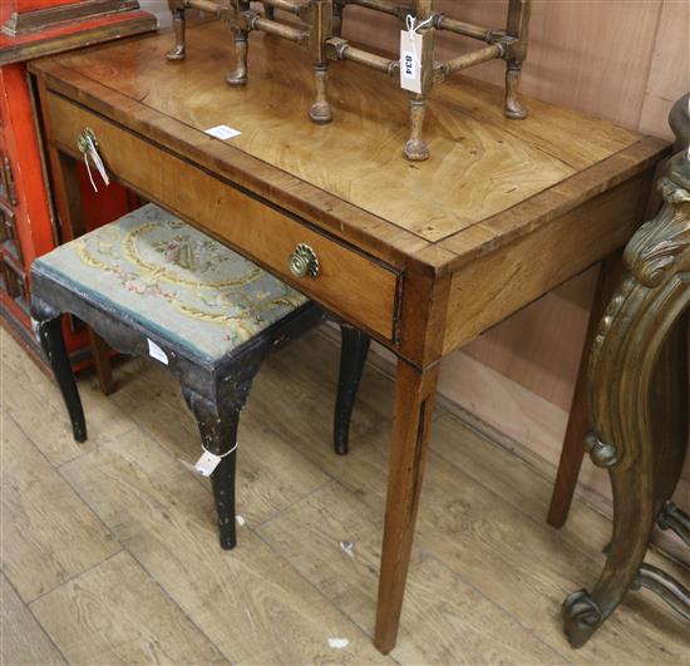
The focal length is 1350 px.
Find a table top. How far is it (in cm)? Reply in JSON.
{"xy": [359, 142], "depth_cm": 201.7}
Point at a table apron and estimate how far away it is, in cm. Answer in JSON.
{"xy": [238, 220], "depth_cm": 201.3}
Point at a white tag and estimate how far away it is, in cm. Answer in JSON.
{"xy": [410, 60], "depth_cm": 193.2}
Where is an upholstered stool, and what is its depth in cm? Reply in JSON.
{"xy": [182, 322], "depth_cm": 218.1}
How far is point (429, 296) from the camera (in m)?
1.761
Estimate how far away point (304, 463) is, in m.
2.597
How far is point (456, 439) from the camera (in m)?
2.669
